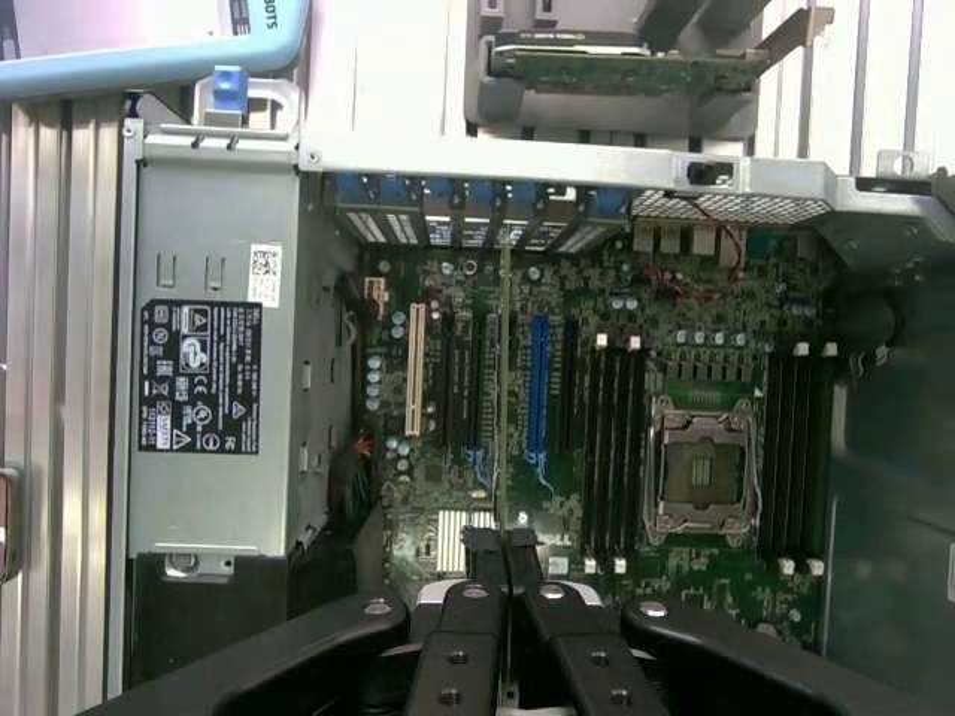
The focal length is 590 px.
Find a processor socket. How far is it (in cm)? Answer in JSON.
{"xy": [702, 454], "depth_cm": 39.8}
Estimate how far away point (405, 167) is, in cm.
24.1
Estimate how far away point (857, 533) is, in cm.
37.6
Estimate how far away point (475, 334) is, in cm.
38.9
